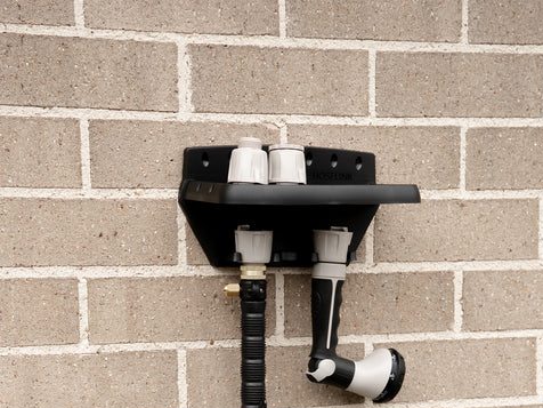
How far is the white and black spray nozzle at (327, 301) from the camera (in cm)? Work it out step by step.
Endpoints: (351, 233), (344, 390)
Real size ≈ 19.7 cm
Apparent size = √((351 − 344)² + (390 − 233)²) = 157 px
Focal length ≈ 2680 px
Depth = focal length × real size / apparent size = 2680 × 19.7 / 157 = 336.3 cm
